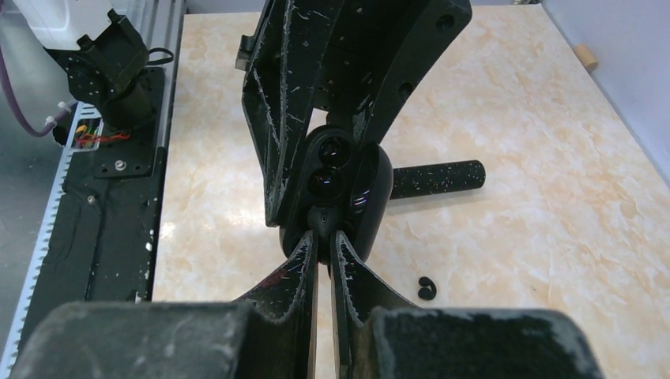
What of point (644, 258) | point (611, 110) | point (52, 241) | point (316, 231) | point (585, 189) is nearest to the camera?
point (316, 231)

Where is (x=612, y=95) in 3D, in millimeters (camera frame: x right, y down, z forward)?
(487, -168, 592)

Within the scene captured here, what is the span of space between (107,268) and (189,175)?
0.14 metres

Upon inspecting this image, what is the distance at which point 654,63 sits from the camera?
1.726 feet

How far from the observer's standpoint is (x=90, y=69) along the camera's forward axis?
1.192 ft

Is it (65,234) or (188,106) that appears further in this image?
(188,106)

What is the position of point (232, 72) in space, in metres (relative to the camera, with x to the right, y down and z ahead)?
(-0.165, -0.193, 0.548)

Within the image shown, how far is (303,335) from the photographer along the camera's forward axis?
7.4cm

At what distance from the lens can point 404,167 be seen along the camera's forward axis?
1.428 ft

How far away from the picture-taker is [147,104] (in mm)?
464

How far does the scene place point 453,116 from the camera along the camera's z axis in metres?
0.53

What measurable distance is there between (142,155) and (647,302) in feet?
2.15

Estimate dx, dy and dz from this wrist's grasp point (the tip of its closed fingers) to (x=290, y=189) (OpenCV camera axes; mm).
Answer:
(-16, -22, 6)

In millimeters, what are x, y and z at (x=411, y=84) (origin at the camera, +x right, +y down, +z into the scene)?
(35, -49, 156)

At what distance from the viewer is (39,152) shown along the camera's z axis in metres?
0.45

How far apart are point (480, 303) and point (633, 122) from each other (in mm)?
442

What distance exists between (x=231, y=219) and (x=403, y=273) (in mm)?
220

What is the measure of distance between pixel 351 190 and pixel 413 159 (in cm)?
35.3

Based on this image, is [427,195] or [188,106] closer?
[427,195]

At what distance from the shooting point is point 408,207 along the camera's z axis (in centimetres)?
44.8

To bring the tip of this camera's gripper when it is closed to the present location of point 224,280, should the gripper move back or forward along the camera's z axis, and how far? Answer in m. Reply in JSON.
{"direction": "forward", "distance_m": 0.239}

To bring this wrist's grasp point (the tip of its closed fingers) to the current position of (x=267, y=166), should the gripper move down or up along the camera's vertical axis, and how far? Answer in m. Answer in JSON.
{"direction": "up", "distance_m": 0.033}

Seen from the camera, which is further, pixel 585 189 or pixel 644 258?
pixel 585 189

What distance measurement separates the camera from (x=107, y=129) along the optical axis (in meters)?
0.46

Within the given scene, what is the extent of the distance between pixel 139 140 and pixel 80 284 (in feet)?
0.64

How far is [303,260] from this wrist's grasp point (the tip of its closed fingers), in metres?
0.04

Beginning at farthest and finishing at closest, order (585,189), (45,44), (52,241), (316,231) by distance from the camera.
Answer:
1. (585,189)
2. (52,241)
3. (45,44)
4. (316,231)
